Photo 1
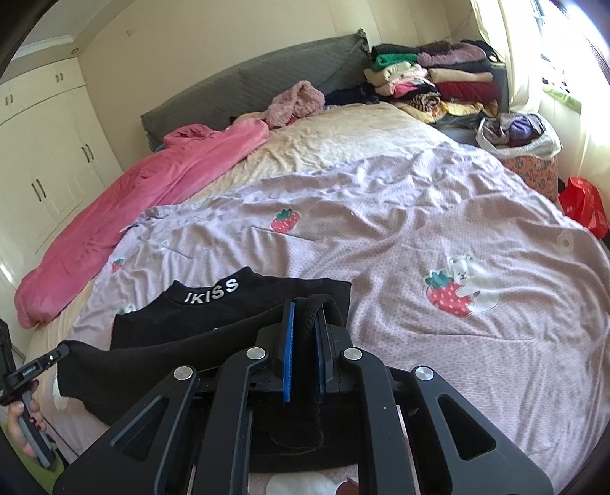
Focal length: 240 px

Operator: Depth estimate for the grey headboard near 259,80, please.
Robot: ~152.4 cm
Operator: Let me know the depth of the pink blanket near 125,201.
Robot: ~73.3 cm
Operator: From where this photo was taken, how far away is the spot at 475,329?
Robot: ~17.9 cm
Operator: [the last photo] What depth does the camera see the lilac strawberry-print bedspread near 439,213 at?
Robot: ~31.0 cm
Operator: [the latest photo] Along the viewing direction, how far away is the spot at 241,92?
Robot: ~157.9 cm
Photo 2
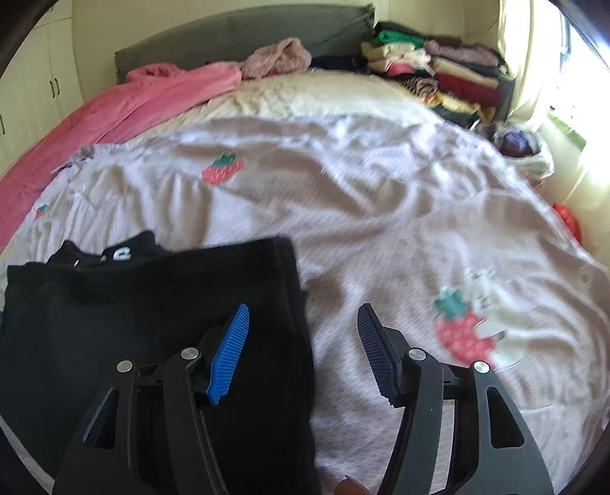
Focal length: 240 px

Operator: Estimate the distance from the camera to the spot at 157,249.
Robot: ~17.2 cm
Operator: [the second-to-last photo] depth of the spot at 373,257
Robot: ~30.0 cm
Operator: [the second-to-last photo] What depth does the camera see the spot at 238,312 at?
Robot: ~28.8 cm
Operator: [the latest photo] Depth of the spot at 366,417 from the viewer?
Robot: ~10.1 cm
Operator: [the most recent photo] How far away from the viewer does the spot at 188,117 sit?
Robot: ~57.0 cm
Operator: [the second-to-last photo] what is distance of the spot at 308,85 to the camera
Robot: ~134.9 cm
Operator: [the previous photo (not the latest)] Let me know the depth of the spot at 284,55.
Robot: ~142.0 cm
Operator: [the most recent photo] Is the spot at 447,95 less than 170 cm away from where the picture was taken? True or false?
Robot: true
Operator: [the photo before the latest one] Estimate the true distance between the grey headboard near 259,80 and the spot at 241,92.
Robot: ~18.0 cm
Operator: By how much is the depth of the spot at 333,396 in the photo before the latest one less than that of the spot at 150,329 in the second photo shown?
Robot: 6.3 cm
